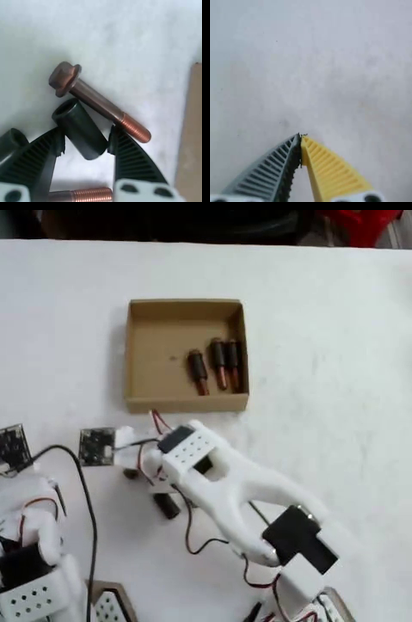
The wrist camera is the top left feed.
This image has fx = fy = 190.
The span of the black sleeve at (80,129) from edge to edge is 1.7 cm.
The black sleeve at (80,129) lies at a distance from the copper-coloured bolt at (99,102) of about 1.9 cm.
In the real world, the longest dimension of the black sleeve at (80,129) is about 3.8 cm.
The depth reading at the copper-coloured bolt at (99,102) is 11.1 cm.
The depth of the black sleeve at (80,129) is 10.7 cm.
